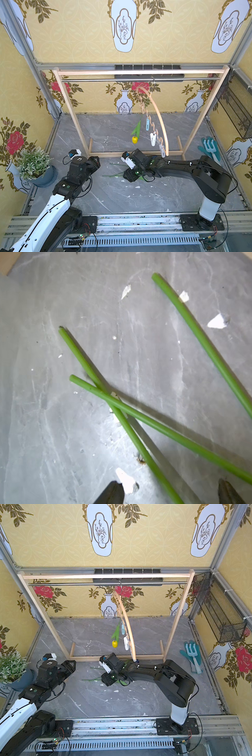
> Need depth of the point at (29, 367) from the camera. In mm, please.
About 174 mm
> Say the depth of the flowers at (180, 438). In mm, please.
About 103 mm
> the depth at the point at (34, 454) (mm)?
About 161 mm
